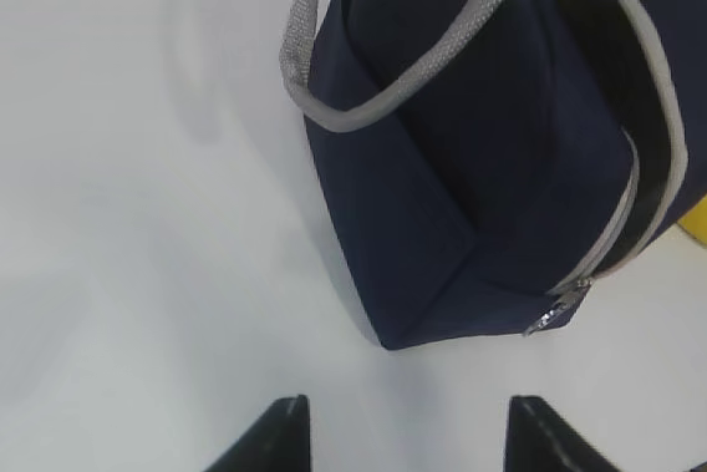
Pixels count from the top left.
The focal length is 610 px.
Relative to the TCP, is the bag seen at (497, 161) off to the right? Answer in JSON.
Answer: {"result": true}
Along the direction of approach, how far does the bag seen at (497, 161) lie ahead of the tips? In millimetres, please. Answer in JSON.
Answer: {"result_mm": 170}
